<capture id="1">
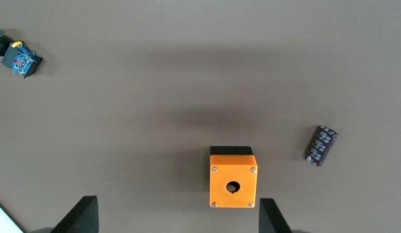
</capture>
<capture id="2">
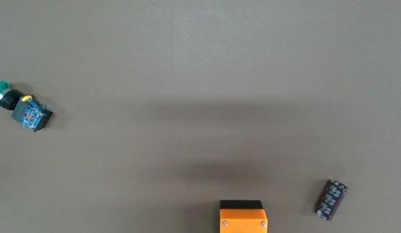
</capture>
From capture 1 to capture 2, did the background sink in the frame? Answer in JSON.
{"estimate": "yes"}
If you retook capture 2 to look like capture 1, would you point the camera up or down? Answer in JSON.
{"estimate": "down"}
